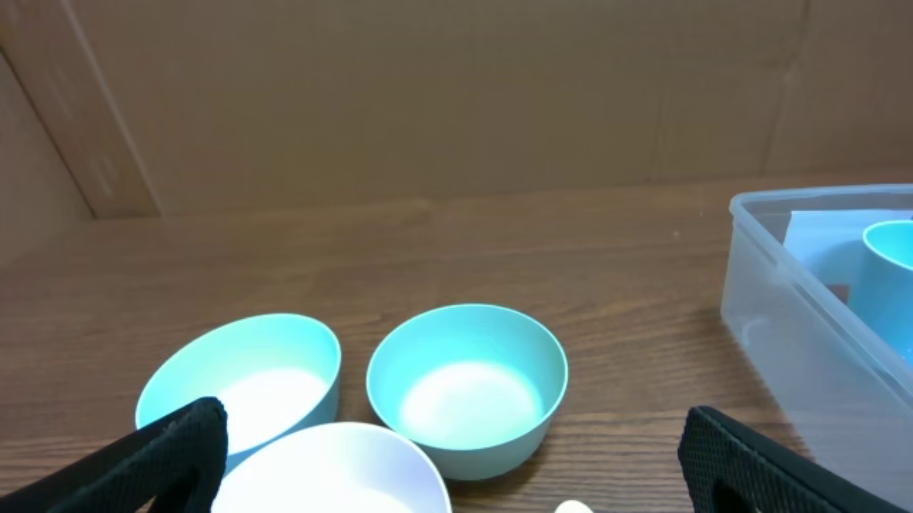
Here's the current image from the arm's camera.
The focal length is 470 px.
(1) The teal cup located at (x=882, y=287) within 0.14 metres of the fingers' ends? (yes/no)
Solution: no
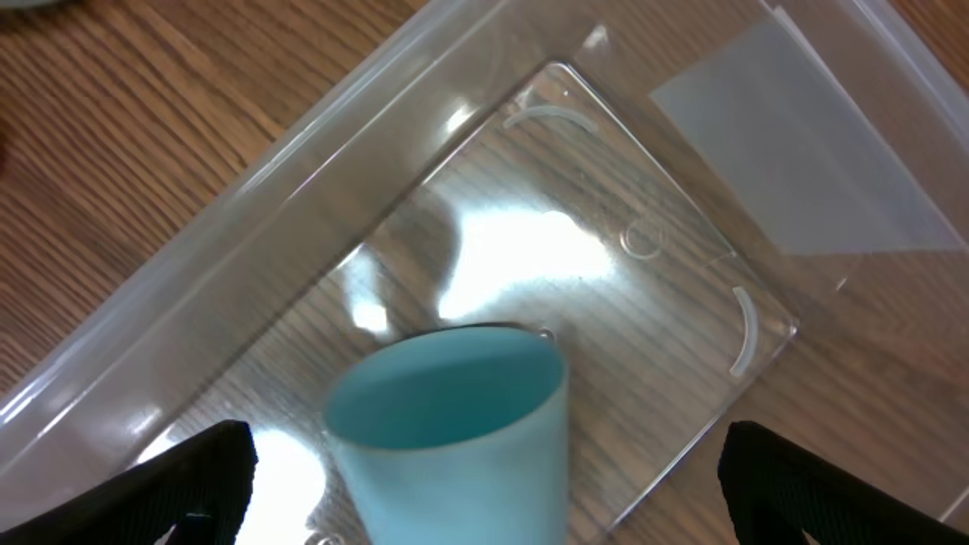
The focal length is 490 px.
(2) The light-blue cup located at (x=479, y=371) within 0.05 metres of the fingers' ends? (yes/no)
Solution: no
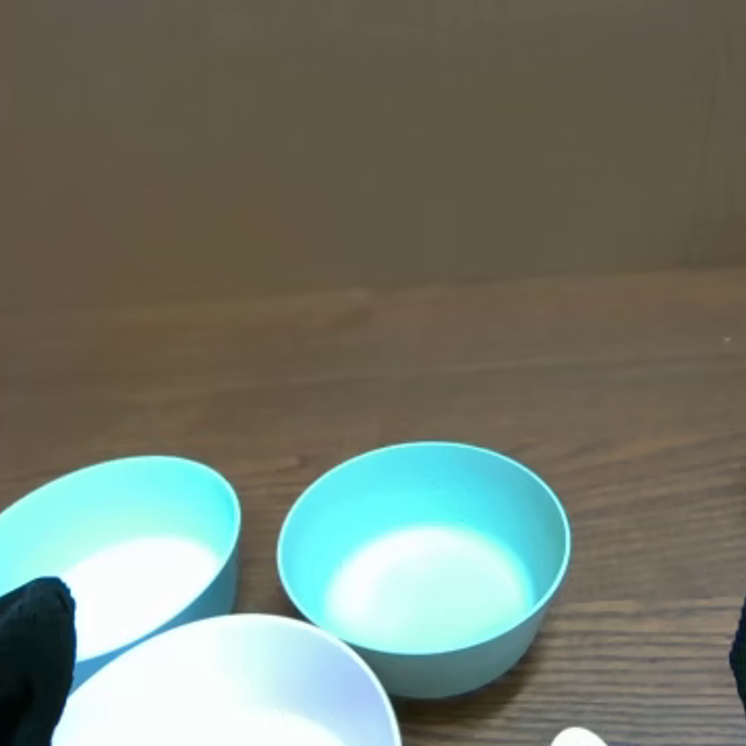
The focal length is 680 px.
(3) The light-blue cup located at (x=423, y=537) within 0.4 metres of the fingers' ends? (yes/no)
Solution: yes
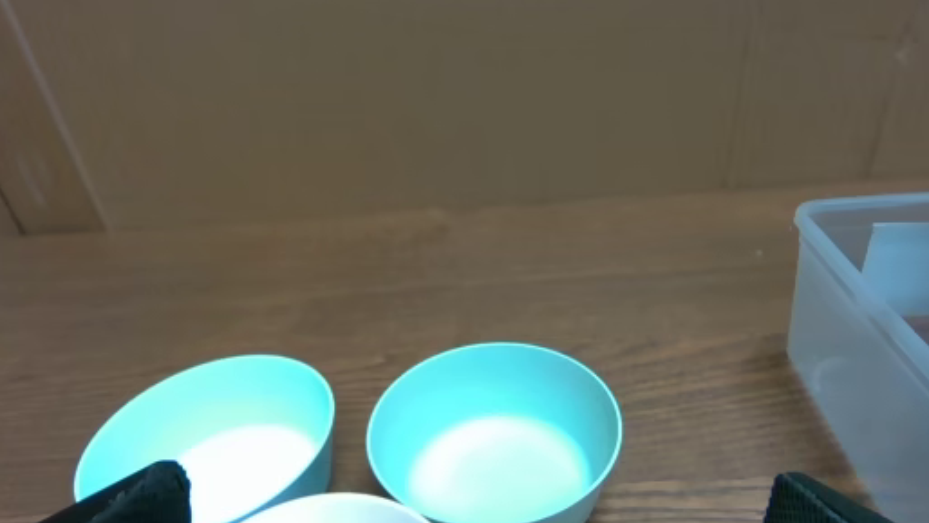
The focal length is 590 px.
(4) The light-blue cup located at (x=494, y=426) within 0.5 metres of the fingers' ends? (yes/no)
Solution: yes
